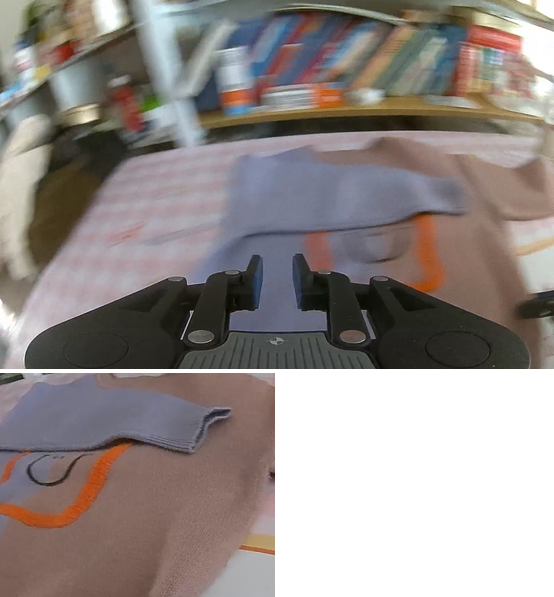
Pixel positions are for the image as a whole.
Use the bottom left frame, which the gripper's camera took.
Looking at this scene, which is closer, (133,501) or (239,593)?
(239,593)

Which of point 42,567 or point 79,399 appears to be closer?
point 42,567

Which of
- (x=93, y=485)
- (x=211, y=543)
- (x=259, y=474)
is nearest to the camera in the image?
(x=211, y=543)

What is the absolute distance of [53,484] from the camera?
10.49 inches

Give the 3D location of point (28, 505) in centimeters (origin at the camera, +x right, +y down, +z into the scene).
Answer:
(-9.3, 1.5, 25.5)

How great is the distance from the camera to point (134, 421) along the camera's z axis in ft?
0.98

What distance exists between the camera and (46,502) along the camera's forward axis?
249mm

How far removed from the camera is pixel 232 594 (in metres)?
0.16

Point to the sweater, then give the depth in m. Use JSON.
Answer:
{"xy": [90, 499], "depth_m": 0.239}

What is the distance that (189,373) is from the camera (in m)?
0.36

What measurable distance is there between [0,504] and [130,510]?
13.3cm

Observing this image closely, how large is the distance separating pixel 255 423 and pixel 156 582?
0.18 m

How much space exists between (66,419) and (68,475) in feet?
0.36

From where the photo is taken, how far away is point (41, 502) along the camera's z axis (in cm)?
25.3

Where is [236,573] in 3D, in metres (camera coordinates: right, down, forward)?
(0.059, 0.051, 0.170)

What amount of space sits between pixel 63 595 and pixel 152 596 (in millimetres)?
52

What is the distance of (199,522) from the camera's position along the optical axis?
19.5 cm

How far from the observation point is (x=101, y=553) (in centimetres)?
18.2
